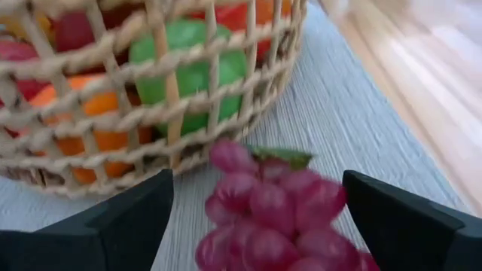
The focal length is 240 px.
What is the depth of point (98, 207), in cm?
6.9
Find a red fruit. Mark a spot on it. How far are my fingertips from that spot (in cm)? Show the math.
Where the fingertips would meet: pixel (263, 179), depth ≈ 10.9 cm
Red fruit: pixel (269, 253), depth ≈ 8.6 cm
Forward = object depth - fingertip depth = 8.6 - 10.9 = -2.3 cm
Right of the fingertips ≈ 0.0 cm
Down from the fingertips ≈ 2.2 cm
Straight-line distance = √(forward² + right² + down²) = √((-2.3)² + 0.0² + 2.2²) = 3.2 cm
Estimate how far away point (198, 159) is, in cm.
15.3
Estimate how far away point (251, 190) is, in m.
0.106
